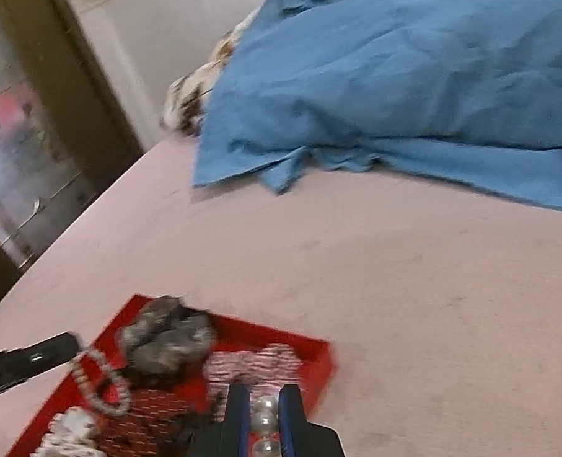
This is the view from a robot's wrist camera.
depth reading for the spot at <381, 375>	284 millimeters
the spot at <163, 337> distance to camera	305 millimeters
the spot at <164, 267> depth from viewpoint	487 millimeters
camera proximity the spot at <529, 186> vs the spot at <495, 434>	the spot at <495, 434>
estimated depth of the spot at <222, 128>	660 millimeters
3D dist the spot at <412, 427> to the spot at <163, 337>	217 millimeters
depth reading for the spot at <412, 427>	240 millimeters
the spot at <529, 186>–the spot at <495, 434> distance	328 millimeters
